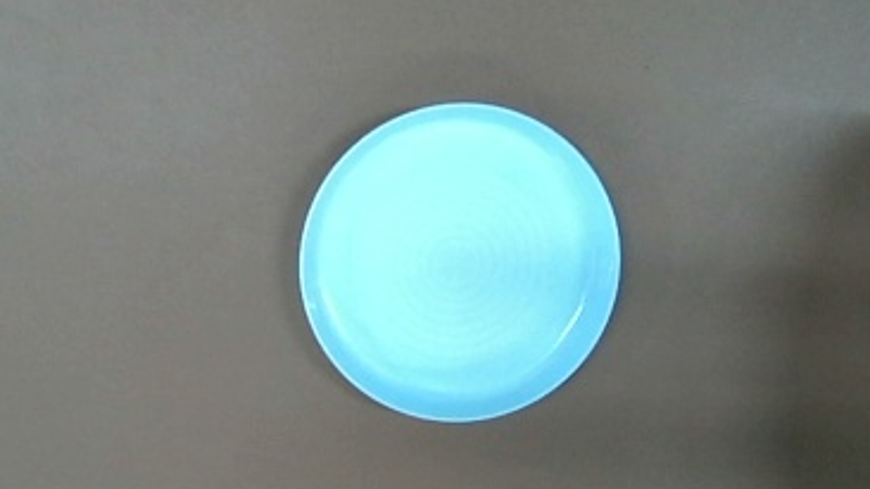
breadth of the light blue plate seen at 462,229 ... 18.5 centimeters.
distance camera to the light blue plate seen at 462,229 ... 54.5 centimeters.
